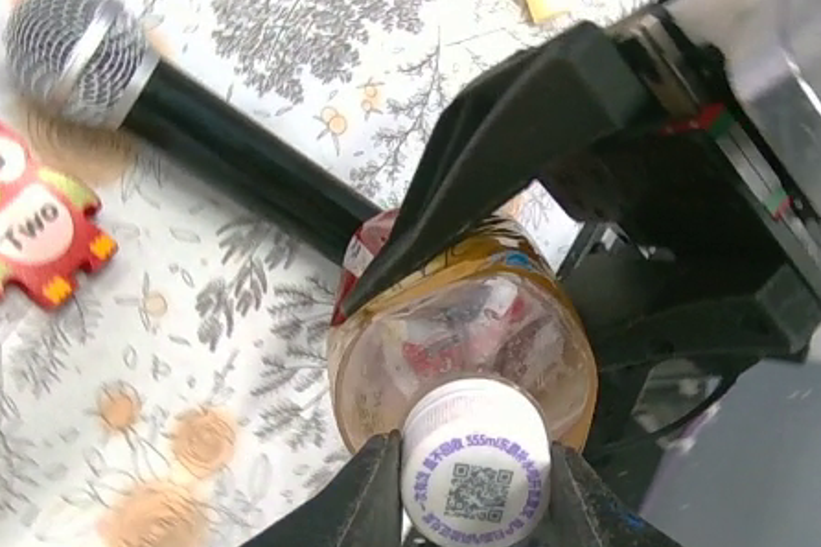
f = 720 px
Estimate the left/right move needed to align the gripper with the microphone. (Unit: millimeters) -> Close to 147 mm to the left.
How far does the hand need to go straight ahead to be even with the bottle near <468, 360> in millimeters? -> Approx. 27 mm.
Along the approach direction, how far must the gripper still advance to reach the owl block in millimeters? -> Approx. 135 mm.
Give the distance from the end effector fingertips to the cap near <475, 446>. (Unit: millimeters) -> I'd put it at 15 mm.
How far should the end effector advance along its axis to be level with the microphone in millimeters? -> Around 173 mm to go.
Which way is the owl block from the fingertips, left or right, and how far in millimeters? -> Looks like 178 mm to the left.
